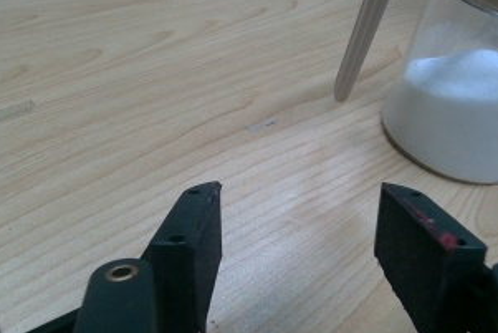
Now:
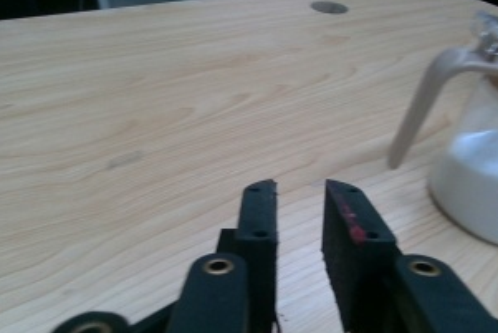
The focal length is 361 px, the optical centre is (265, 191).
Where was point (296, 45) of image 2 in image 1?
out of view
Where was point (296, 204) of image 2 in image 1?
[231, 152]
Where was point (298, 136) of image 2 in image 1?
[232, 76]
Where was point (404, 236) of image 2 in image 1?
[358, 178]
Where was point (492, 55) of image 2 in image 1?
out of view
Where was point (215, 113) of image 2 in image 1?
[131, 54]
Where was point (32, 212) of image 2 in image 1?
out of view
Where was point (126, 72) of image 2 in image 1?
[16, 9]
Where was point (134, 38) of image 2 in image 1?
out of view
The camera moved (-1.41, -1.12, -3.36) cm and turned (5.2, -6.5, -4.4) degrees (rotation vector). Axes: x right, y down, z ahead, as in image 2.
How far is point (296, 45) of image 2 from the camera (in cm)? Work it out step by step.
Match in image 1: out of view, so can't triangulate
Depth by eye ≈ 37.2 cm
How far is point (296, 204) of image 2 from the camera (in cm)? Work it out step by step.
Match in image 1: (231, 152)
Lens distortion: small
Corrected for the turn = (231, 152) rotated by (-5.2, 6.5, 4.4) degrees = (274, 184)
Disparity in x = 274 - 296 = -22 px
Pixels from centre = 274 - 265 = 9 px
Depth = (focal length · move right - pixels from centre · move ahead) / disparity = (361 · (-1.41) - 9 · (-3.36)) / (-22) = (-509.01 - (-30.24)) / (-22) = -478.77 / (-22) = 21.8 cm
